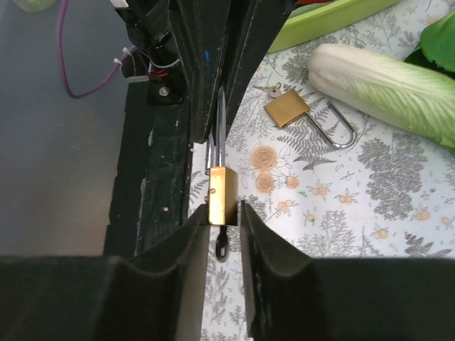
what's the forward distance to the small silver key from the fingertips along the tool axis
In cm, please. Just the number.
31.9

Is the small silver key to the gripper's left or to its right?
right

